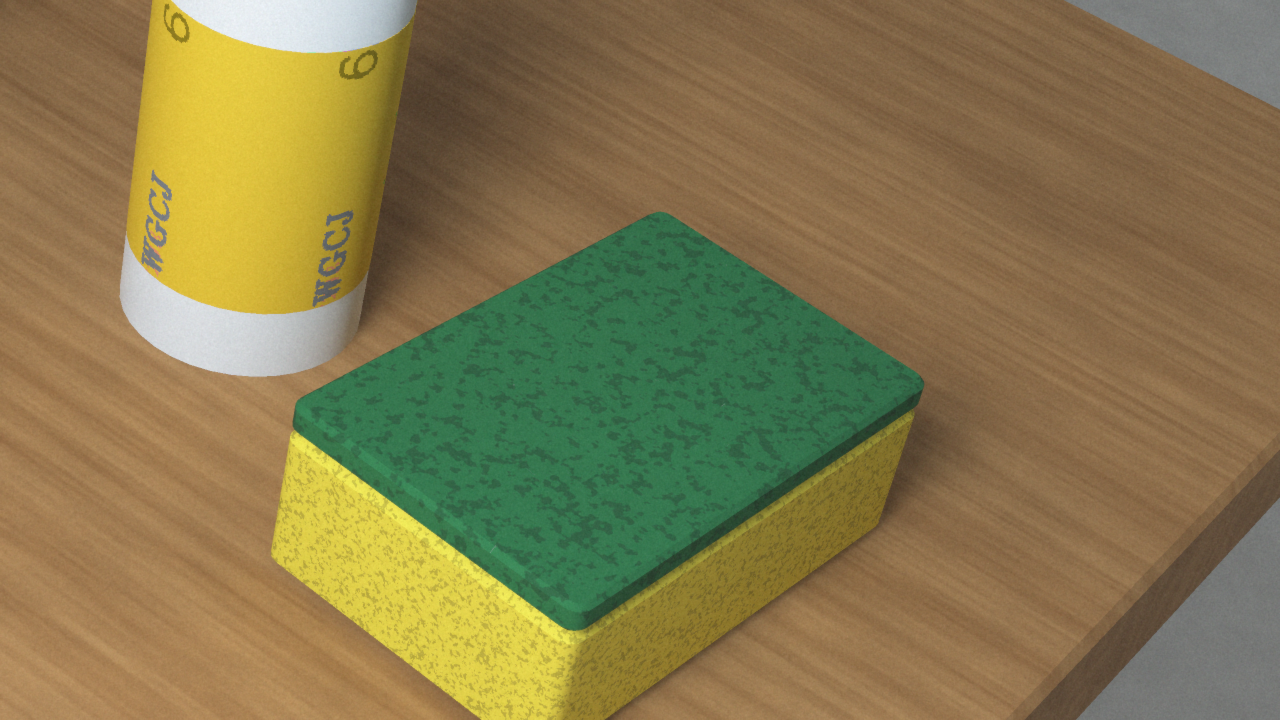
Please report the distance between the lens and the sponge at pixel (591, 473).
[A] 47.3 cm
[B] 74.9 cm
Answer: [A]
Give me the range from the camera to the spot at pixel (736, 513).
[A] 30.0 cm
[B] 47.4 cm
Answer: [B]
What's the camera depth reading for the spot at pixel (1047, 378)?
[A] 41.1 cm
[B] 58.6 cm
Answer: [B]
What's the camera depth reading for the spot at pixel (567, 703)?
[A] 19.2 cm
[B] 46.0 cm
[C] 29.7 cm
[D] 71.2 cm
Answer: [B]
